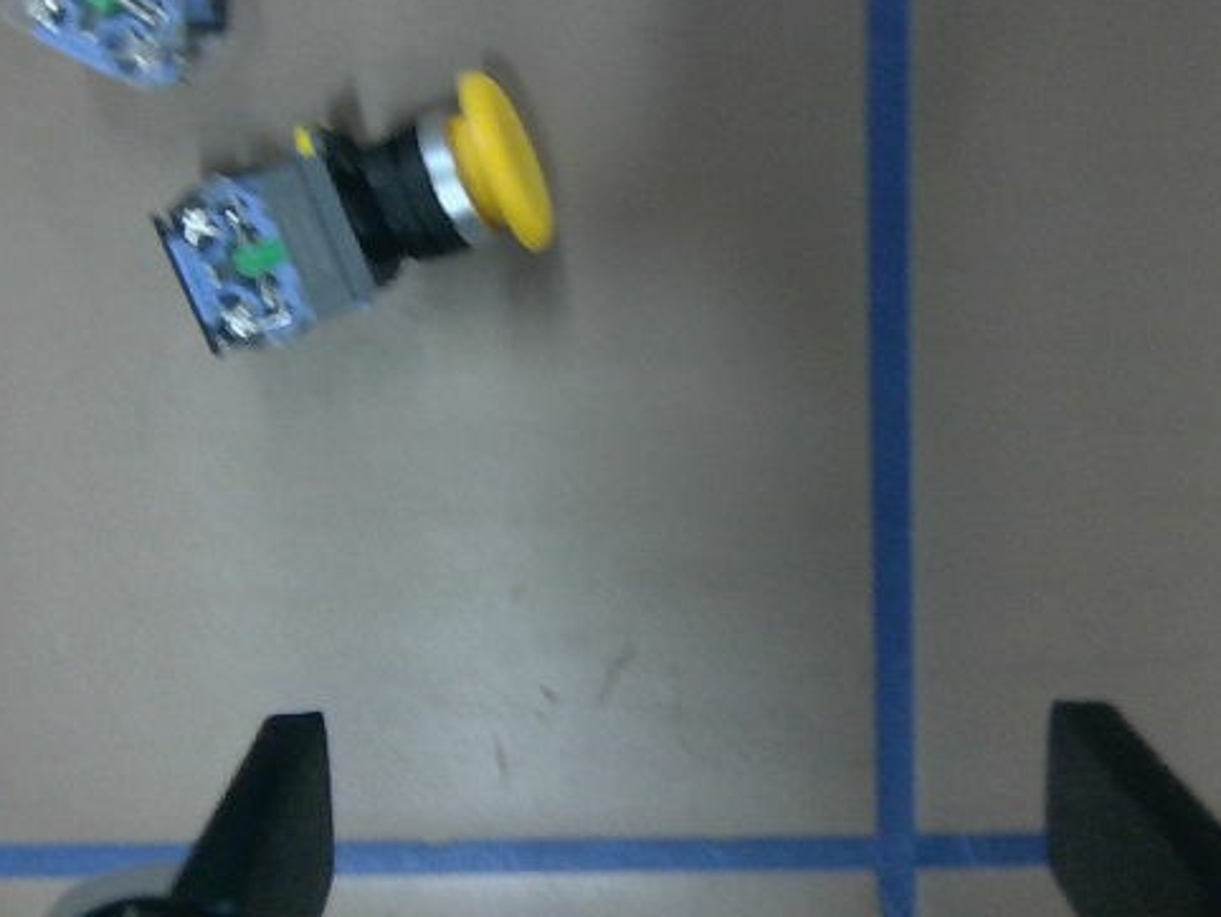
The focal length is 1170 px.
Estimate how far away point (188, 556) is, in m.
0.292
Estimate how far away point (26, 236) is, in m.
0.280
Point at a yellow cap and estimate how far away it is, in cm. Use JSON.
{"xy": [492, 150], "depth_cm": 24.2}
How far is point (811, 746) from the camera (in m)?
0.299
